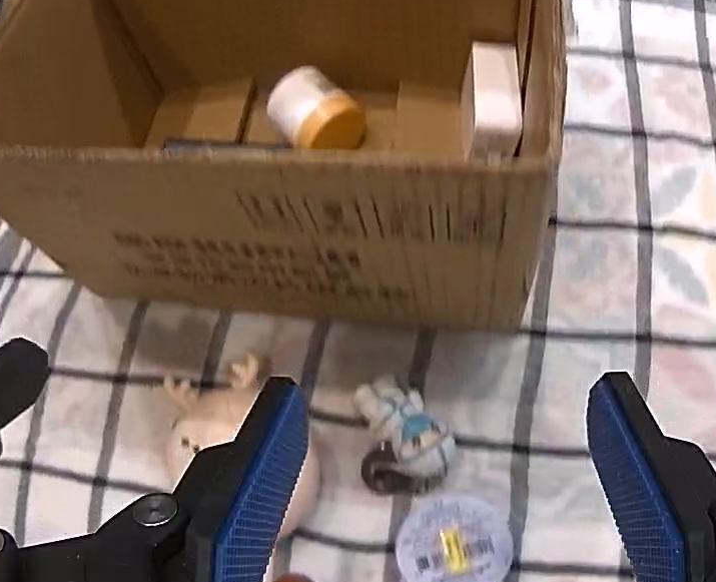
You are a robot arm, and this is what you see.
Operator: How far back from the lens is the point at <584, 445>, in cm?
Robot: The camera is 27 centimeters from the point at <584, 445>.
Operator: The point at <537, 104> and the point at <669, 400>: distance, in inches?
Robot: I get 6 inches.
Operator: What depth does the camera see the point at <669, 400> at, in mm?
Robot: 266 millimeters or so.
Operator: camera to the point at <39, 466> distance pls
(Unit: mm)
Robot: Roughly 306 millimeters from the viewpoint.
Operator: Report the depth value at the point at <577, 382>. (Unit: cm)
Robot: Around 28 centimeters.
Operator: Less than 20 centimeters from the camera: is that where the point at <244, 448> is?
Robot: yes
